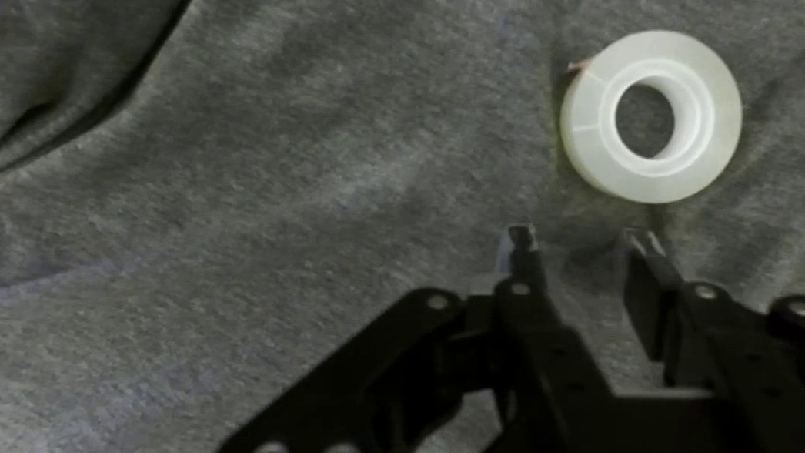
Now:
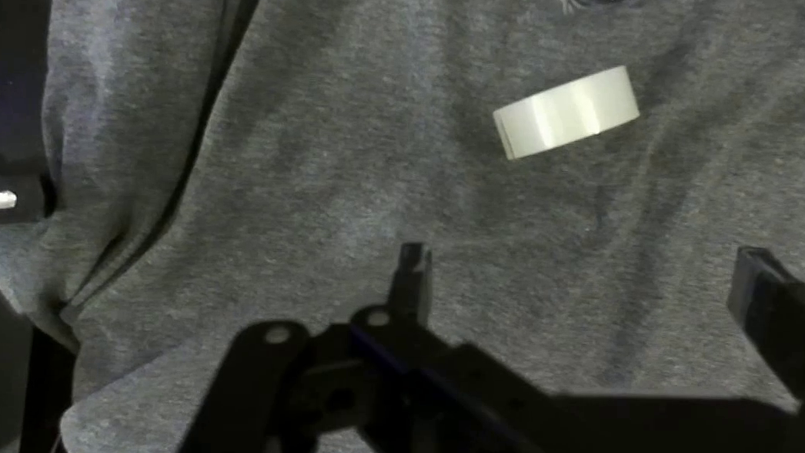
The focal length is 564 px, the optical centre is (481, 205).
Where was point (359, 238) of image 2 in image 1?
[360, 186]
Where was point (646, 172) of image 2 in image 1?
[731, 201]
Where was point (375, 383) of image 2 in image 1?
on the gripper
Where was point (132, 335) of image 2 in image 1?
[38, 236]
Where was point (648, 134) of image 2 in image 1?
[744, 155]
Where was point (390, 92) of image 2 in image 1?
[440, 15]
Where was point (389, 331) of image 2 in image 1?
on the gripper
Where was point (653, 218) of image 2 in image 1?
[724, 258]
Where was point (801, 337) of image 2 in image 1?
on the gripper
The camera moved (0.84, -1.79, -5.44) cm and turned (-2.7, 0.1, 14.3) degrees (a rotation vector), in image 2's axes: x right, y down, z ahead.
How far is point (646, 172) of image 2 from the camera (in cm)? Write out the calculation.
Match in image 1: (731, 201)
Lens distortion: small
Corrected for the turn = (731, 201) rotated by (2.7, -0.1, -14.3) degrees = (719, 113)
Parallax in x = 719 - 646 = 73 px
Pixels from centre = 719 - 481 = 238 px
Depth = (focal length · move right - pixels from centre · move ahead) / parallax = (564 · 0.84 - 238 · (-5.44)) / 73 = (473.76 - (-1294.72)) / 73 = 1768.48 / 73 = 24.2 cm
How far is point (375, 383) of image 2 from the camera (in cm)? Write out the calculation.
Match in image 1: it moves with the camera, so can't triangulate
Depth by eye ≈ 11.1 cm
